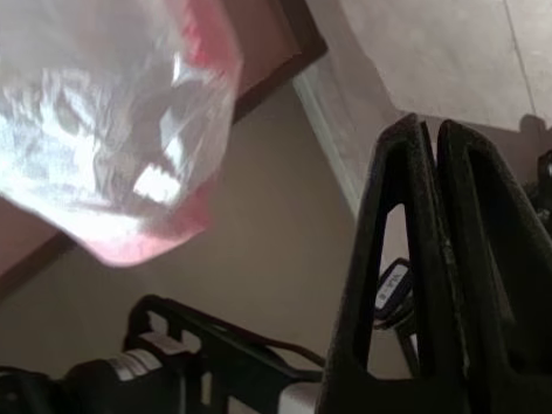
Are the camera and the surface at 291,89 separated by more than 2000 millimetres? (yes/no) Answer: No.
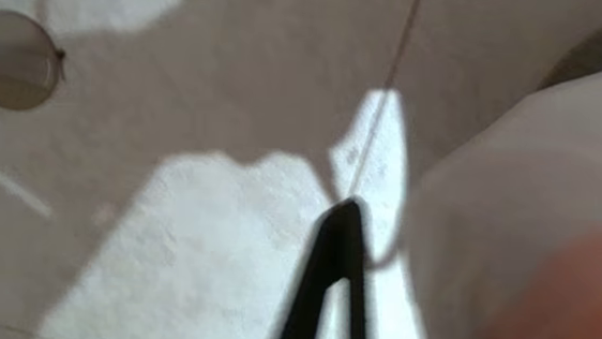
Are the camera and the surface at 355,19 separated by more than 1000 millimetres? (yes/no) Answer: No.
